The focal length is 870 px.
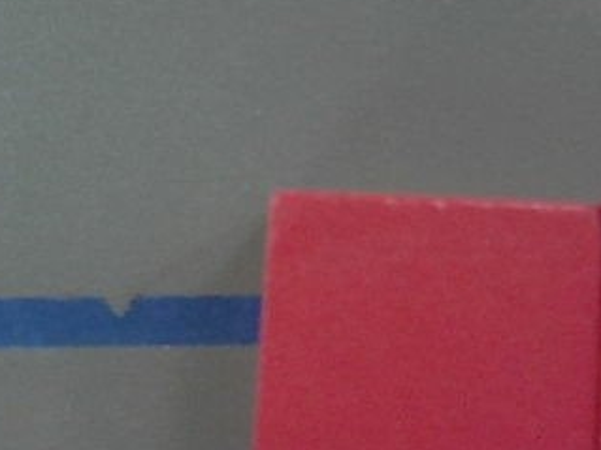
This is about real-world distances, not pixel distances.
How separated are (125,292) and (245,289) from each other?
0.081ft

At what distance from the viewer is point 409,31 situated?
0.179m

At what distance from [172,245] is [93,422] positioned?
1.53 inches

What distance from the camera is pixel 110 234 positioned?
0.588 ft

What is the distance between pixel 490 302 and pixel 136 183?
0.081 m

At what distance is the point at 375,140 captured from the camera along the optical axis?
0.587ft

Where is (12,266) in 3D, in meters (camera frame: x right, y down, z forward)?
(-0.059, 0.008, 0.179)

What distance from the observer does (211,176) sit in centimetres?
17.9

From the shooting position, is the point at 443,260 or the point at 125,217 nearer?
the point at 443,260

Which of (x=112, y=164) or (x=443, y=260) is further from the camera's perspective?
(x=112, y=164)

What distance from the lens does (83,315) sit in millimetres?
179

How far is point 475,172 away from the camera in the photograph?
0.178 m

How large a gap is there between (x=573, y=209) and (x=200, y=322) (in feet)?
0.267

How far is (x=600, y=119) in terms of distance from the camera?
178 millimetres

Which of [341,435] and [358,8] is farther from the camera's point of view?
[358,8]

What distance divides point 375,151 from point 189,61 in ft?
0.140

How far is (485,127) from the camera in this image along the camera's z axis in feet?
0.586

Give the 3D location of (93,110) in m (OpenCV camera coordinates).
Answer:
(-0.043, -0.024, 0.180)

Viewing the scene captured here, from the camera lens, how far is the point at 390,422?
5.18 inches

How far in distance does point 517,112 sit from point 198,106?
0.065m

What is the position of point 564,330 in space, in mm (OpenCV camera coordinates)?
(39, 16, 130)
